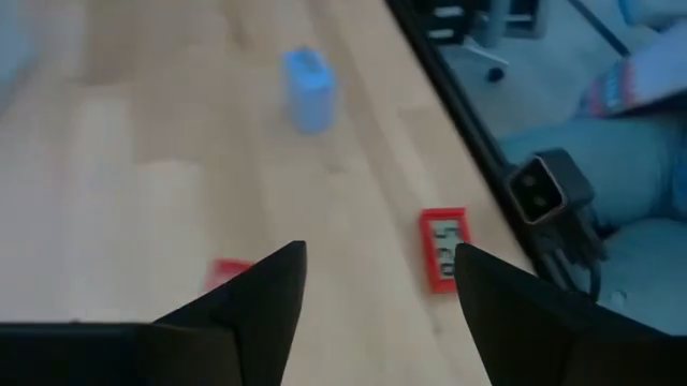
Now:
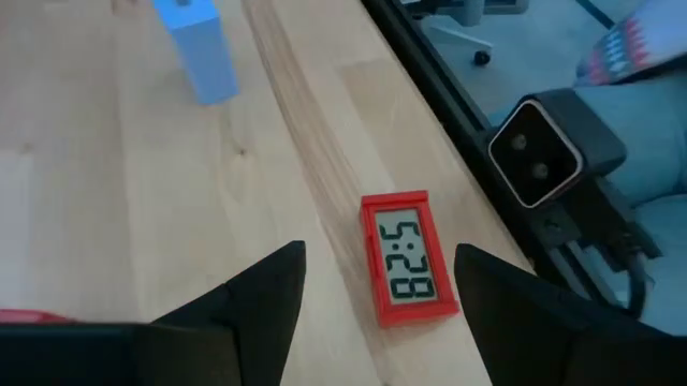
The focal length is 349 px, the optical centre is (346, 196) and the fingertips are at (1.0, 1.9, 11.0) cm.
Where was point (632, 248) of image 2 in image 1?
[594, 255]
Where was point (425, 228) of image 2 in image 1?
[462, 232]
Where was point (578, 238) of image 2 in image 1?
[562, 247]
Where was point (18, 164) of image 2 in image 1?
[187, 174]
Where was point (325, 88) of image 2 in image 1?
[391, 126]
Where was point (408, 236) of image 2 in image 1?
[451, 237]
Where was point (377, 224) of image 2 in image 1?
[431, 228]
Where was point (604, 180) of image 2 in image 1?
[581, 210]
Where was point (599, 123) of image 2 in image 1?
[578, 173]
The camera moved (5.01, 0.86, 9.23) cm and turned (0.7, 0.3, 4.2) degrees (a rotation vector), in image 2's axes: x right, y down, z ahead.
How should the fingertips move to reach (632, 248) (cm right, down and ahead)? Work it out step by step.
Same point in image 1: (594, 255)
Lens distortion: small
Without the rotation = (594, 255) rotated by (-0.7, -0.3, -4.2) degrees = (596, 241)
Shift in x = 596 - 632 = -36 px
Pixels from centre = 596 - 346 = 250 px
Depth = (focal length * move right - pixels from centre * move ahead) / shift = (349 * 5.01 - 250 * 9.23) / (-36) = (1748.49 - 2307.5) / (-36) = -559.01 / (-36) = 15.5 cm
Right of the camera ~ 12.9 cm
Down from the camera ~ 2.4 cm
From the fingertips = (right, down, depth) - fingertips = (12.9, 2.4, 15.5) - (1.0, 1.9, 11.0) = (11.9, 0.5, 4.5) cm
Between the fingers? no
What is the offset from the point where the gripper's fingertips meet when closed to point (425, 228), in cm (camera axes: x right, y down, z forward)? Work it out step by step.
Same point in image 1: (462, 232)
Lens distortion: small
Without the rotation = (462, 232) rotated by (-0.7, -0.3, -4.2) degrees = (463, 228)
Shift in x = 463 - 425 = 38 px
Pixels from centre = 463 - 346 = 117 px
Depth = (focal length * move right - pixels from centre * move ahead) / shift = (349 * 5.01 - 117 * 9.23) / 38 = (1748.49 - 1079.91) / 38 = 668.58 / 38 = 17.6 cm
Right of the camera = (x - centre x) * depth / focal length = (425 - 346) * 17.6 / 349 = 4.0 cm
Down from the camera = (y - centre y) * depth / focal length = (228 - 196) * 17.6 / 349 = 1.6 cm
From the fingertips = (right, down, depth) - fingertips = (4.0, 1.6, 17.6) - (1.0, 1.9, 11.0) = (3.0, -0.3, 6.6) cm
Between the fingers? no
